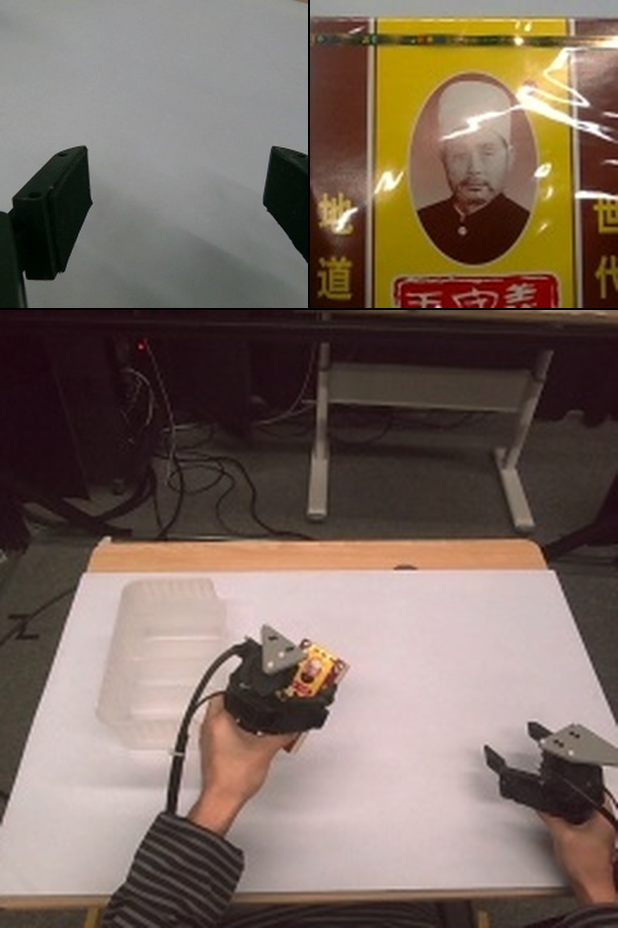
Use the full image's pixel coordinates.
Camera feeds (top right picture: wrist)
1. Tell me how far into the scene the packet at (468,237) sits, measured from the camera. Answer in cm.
8.7 cm
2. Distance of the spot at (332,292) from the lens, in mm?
83 mm
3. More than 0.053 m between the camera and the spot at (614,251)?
Yes
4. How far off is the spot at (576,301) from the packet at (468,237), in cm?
2.1 cm
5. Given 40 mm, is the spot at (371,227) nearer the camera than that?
No
